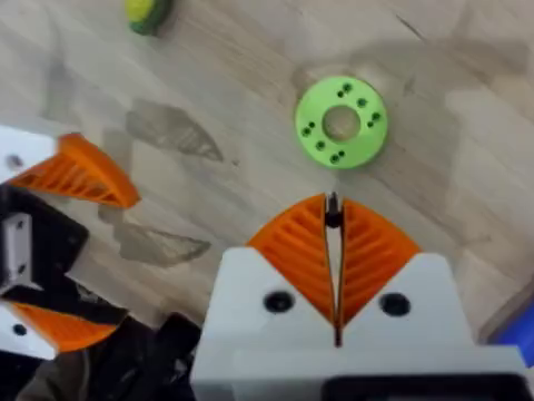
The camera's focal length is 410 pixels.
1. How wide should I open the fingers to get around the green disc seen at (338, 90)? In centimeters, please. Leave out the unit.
9.0
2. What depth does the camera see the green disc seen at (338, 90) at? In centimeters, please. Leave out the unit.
38.2
